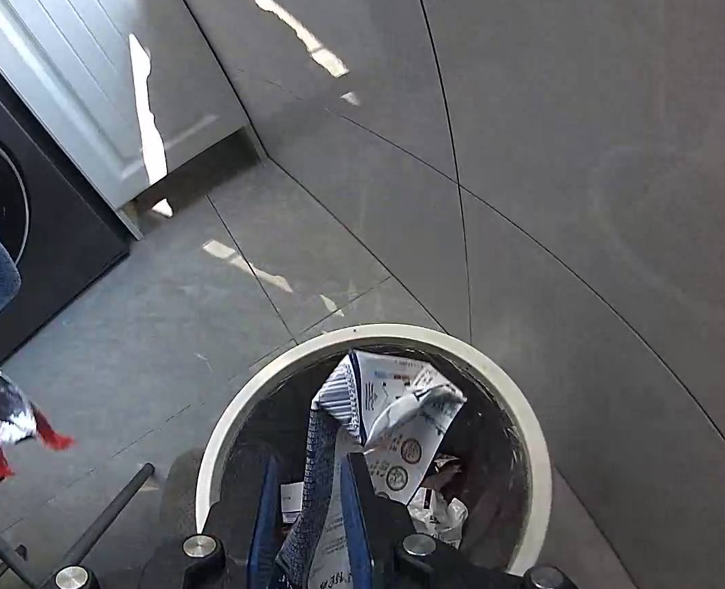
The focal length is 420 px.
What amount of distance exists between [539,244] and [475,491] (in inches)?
8.55

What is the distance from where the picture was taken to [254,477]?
0.098 metres

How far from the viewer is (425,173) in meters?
0.392

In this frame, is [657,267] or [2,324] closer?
[657,267]

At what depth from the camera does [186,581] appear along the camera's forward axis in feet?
0.186

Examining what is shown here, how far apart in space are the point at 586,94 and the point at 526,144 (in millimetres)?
69

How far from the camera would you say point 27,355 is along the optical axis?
0.860 m

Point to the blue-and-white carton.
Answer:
[384, 417]

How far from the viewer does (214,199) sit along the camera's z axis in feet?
3.325

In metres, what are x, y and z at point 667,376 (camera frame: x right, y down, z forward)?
(0.197, 0.042, 0.214)

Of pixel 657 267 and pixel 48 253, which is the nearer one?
pixel 657 267

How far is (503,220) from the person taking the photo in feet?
1.042

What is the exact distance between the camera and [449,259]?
18.11 inches

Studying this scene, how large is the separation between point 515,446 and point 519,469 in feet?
0.054

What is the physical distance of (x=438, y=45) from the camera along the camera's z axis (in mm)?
247

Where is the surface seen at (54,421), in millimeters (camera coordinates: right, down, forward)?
(-661, 254, 699)

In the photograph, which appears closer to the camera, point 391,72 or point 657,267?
point 657,267

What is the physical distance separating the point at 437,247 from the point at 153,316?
62.5 centimetres
